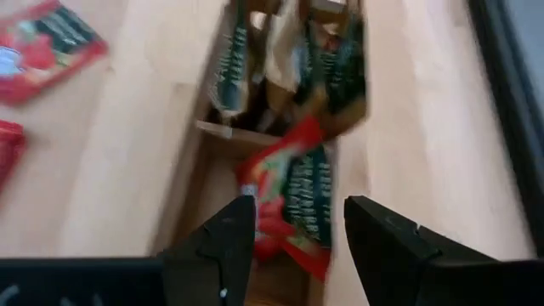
Prompt: I want to touch the red tea sachet located at <49, 42>. How should I move, in my own frame?
A: right: 6.6 inches / down: 2.4 inches / forward: 4.3 inches B: right: 6.6 inches / up: 2.4 inches / forward: 4.3 inches C: left: 6.6 inches / up: 2.4 inches / forward: 4.3 inches D: left: 6.6 inches / down: 2.4 inches / forward: 4.3 inches
Response: C

